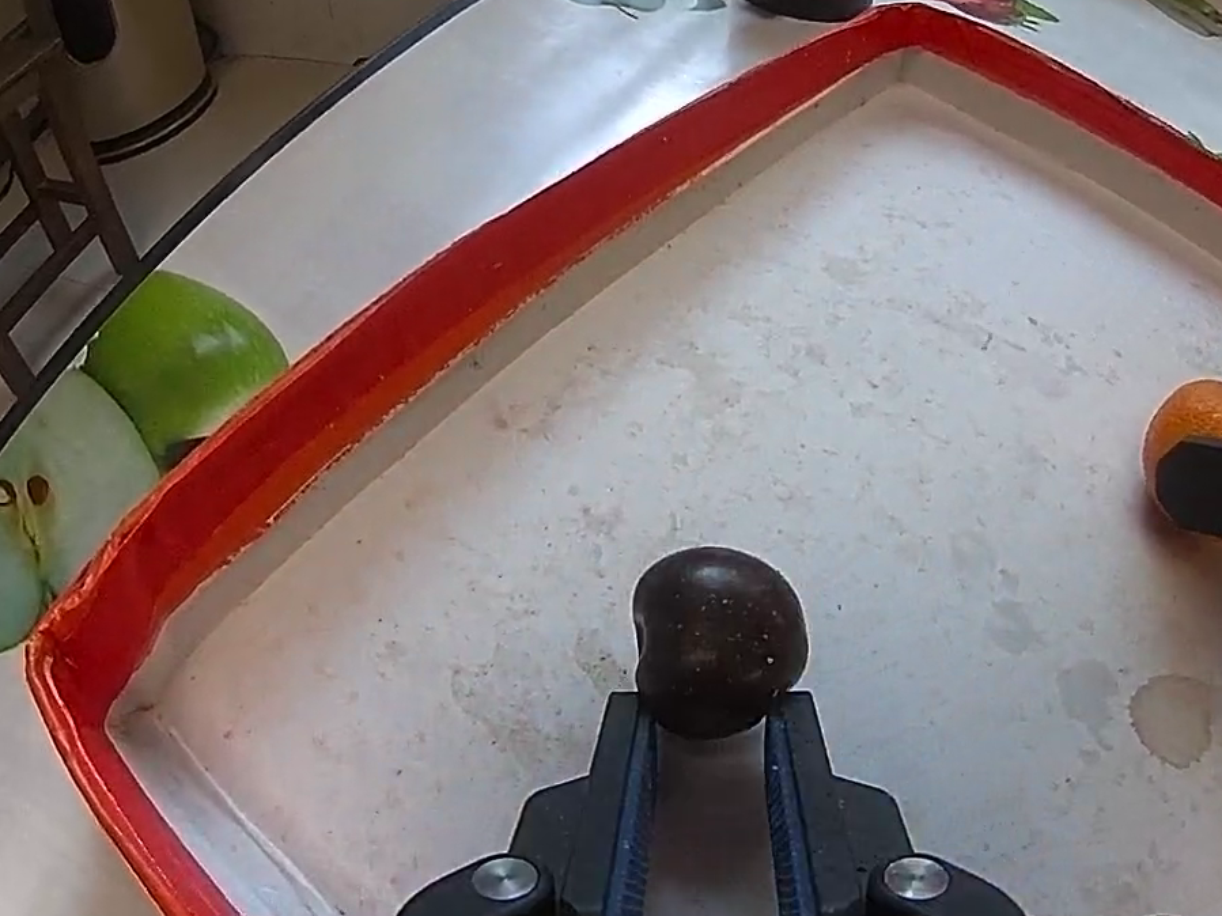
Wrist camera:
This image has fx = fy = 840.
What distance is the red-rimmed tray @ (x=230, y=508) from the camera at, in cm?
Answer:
12.5 cm.
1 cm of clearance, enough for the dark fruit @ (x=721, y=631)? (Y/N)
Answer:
N.
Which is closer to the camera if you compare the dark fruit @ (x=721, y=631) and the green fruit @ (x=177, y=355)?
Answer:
The dark fruit.
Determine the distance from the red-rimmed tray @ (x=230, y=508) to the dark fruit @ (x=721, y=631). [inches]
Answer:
3.3 in.
